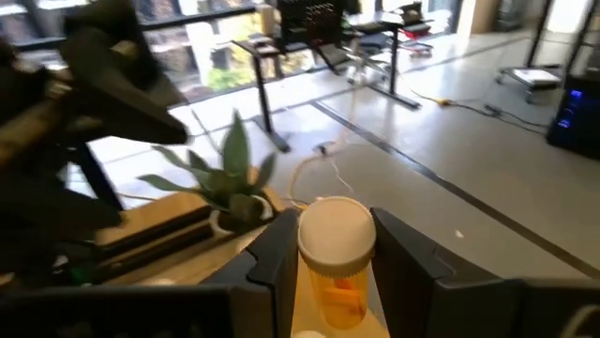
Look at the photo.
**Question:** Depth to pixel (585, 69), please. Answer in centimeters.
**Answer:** 202.9 centimeters from the camera.

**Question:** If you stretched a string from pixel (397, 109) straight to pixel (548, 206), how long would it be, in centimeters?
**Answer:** approx 155.6 centimeters

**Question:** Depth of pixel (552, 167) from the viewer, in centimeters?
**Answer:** 202.3 centimeters.

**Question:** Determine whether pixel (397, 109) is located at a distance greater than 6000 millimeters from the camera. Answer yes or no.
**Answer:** No

